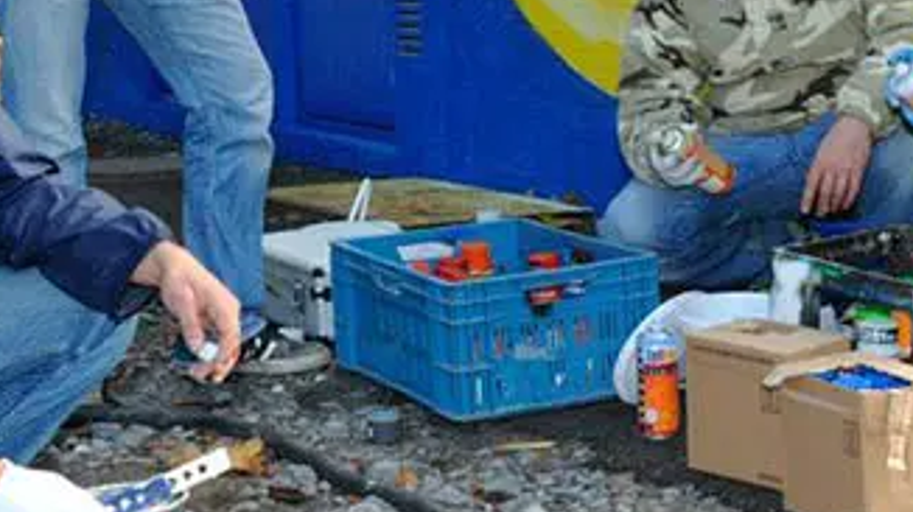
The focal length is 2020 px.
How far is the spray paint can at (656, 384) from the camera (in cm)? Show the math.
Edges: (660, 330), (660, 440)
Real size ≈ 26.4 cm
Size in the image = 440 - 330 = 110 px
Depth = focal length × real size / size in the image = 2020 × 26.4 / 110 = 484.8 cm
